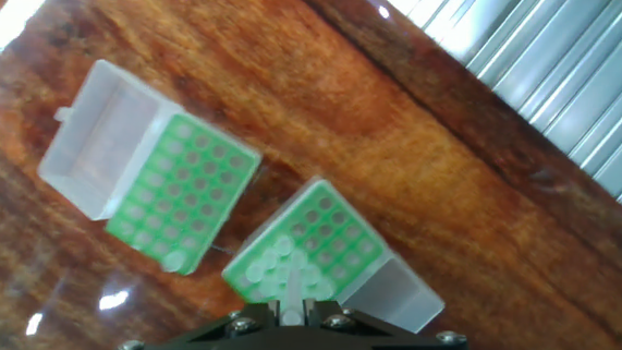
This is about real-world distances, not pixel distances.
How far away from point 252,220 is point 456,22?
1.062 feet

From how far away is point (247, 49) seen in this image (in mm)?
553

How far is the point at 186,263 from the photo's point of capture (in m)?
0.432

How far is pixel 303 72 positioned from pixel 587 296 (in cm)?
42.3

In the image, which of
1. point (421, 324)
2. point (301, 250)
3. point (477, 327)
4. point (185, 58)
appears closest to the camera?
point (301, 250)

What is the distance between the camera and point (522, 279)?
0.585 metres

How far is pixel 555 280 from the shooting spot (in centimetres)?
58.7

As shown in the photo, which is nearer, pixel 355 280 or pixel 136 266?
pixel 355 280

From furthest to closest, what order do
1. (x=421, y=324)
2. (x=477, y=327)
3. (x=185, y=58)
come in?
(x=477, y=327)
(x=185, y=58)
(x=421, y=324)

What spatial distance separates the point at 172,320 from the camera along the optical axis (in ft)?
1.890

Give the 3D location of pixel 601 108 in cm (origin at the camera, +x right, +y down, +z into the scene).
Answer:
(33.2, -7.6, 57.3)

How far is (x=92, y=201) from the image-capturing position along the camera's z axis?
54.5 cm

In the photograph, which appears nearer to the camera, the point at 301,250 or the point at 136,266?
the point at 301,250

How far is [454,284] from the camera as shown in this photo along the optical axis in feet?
1.912

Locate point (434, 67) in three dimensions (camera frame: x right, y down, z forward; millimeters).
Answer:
(139, -122, 561)

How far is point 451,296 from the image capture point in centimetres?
58.4

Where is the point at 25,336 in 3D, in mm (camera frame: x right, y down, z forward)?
(-334, 189, 572)

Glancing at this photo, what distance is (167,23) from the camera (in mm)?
548

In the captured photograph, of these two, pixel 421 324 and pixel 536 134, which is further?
pixel 536 134

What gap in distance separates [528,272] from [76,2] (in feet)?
1.968

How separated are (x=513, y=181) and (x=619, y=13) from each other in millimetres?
221

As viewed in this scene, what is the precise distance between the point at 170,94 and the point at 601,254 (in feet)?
1.748

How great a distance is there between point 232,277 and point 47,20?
1.187ft
